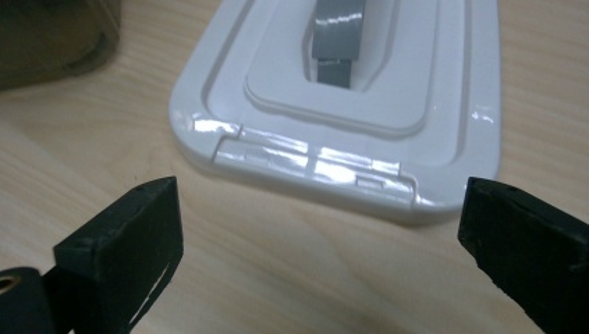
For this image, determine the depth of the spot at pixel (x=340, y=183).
Approximately 13.8 cm

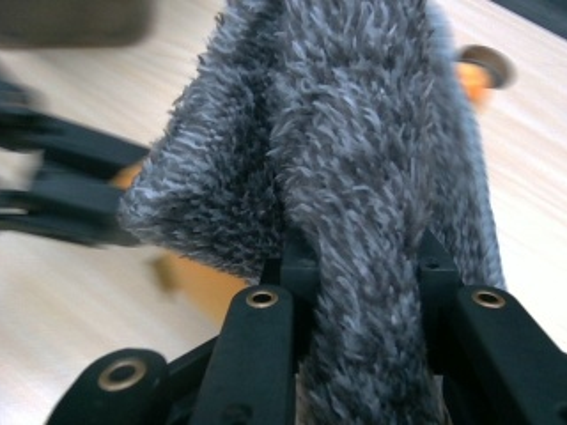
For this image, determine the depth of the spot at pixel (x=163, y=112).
Approximately 27.4 cm

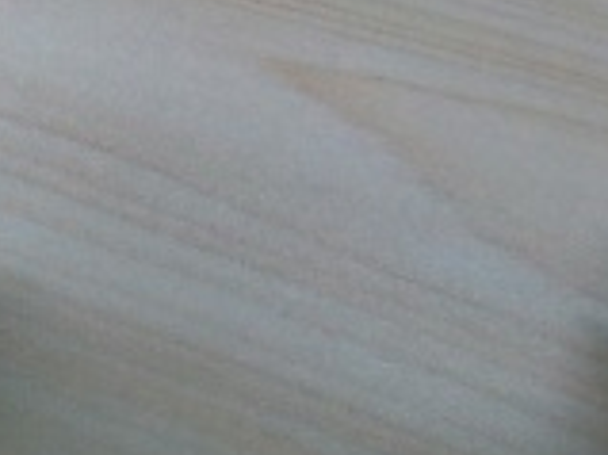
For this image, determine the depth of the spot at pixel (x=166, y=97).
Approximately 11.5 cm

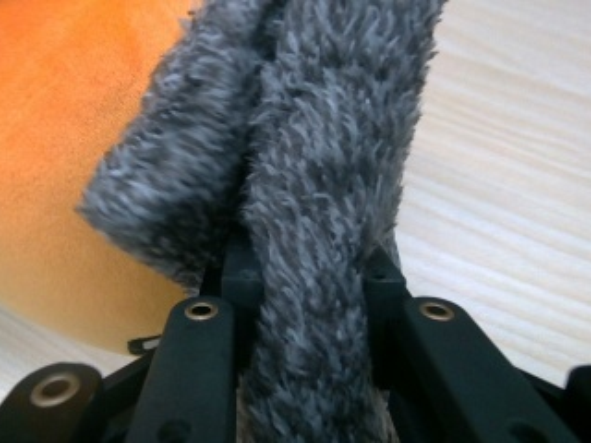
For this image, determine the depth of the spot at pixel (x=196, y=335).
Approximately 6.4 cm

